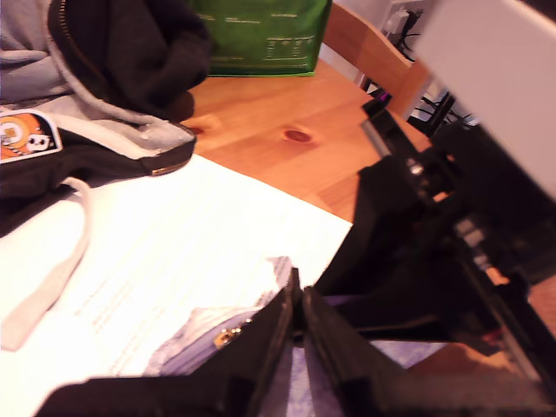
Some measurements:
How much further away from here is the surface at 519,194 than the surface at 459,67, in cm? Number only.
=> 4.3
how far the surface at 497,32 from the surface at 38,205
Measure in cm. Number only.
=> 29.1
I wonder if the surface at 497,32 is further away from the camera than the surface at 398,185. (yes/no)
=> No
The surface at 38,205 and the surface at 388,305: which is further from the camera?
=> surface at 38,205
